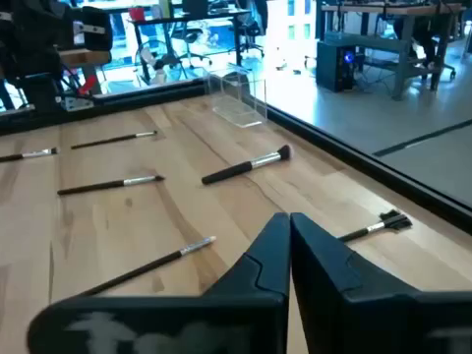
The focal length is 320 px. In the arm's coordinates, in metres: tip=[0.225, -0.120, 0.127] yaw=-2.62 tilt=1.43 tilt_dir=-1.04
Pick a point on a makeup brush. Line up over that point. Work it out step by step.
Makeup brush: at (283, 153)
Going straight down, the gripper lands: below the image
Gap right in the image ≈ 0.007 m
Gap up in the image ≈ 0.320 m
Image right, in the arm's axes = (cos(yaw), sin(yaw)) = (cos(-2.62), sin(-2.62)) = (-0.867, -0.498)
Image up, in the arm's axes = (-sin(yaw), cos(yaw)) = (0.498, -0.867)
Move = gap right * image right + gap up * image up = 0.007 * (-0.867, -0.498) + 0.320 * (0.498, -0.867) = (0.153, -0.281) m
Goal = tip + move = (0.225, -0.120) + (0.153, -0.281) = (0.378, -0.401) m
Length of the move = sqrt(0.153^2 + (-0.281)^2) = 0.320 m
Lined up already (within 0.02 m)? 0.320 >= 0.02, so no
